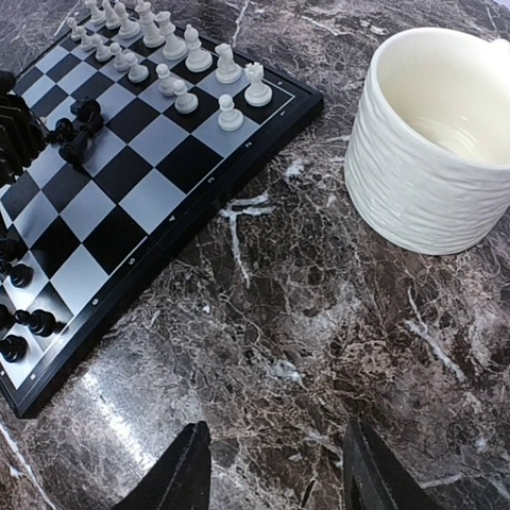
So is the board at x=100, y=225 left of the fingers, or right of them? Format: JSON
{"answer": "left"}
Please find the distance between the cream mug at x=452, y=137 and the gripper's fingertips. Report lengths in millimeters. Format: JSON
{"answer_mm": 195}
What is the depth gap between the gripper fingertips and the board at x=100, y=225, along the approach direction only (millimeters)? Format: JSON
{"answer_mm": 128}
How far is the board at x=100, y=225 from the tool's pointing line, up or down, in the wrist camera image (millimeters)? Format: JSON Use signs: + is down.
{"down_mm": -16}
